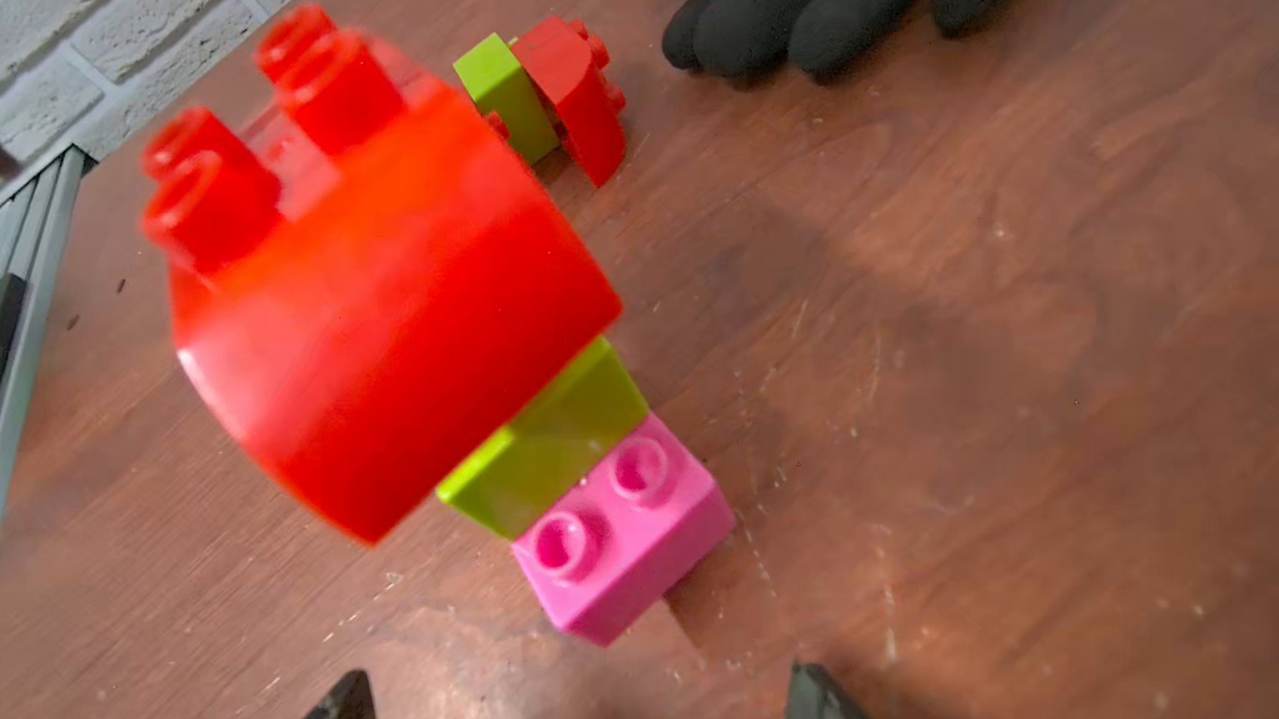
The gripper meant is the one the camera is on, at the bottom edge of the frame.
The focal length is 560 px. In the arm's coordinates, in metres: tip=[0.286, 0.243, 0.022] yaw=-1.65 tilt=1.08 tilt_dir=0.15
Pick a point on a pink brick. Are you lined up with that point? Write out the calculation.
Pink brick: at (629, 533)
Spot straight below the gripper: (619, 709)
Error right in the picture ≈ 0.016 m
Error up in the picture ≈ 0.018 m
Picture right, in the arm's axes = (cos(yaw), sin(yaw)) = (cos(-1.65), sin(-1.65)) = (-0.079, -0.997)
Picture up, in the arm's axes = (-sin(yaw), cos(yaw)) = (0.997, -0.079)
Move = error right × picture right + error up × picture up = 0.016 × (-0.079, -0.997) + 0.018 × (0.997, -0.079) = (0.017, -0.017) m
Target = tip + move = (0.286, 0.243) + (0.017, -0.017) = (0.303, 0.226) m
Distance to move = √(0.017² + (-0.017)²) = 0.024 m
Lined up (within 0.02 m)? 0.024 ≥ 0.02, so no
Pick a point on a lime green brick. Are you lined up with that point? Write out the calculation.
Lime green brick: at (551, 444)
Spot straight below the gripper: (619, 709)
Error right in the picture ≈ 0.008 m, ignoring height (the point only appears left of the landing spot because of the viewpoint)
Error up in the picture ≈ 0.028 m
Picture right, in the arm's axes = (cos(yaw), sin(yaw)) = (cos(-1.65), sin(-1.65)) = (-0.079, -0.997)
Picture up, in the arm's axes = (-sin(yaw), cos(yaw)) = (0.997, -0.079)
Move = error right × picture right + error up × picture up = 0.008 × (-0.079, -0.997) + 0.028 × (0.997, -0.079) = (0.027, -0.010) m
Target = tip + move = (0.286, 0.243) + (0.027, -0.010) = (0.313, 0.233) m
Distance to move = √(0.027² + (-0.010)²) = 0.029 m
Lined up (within 0.02 m)? 0.029 ≥ 0.02, so no
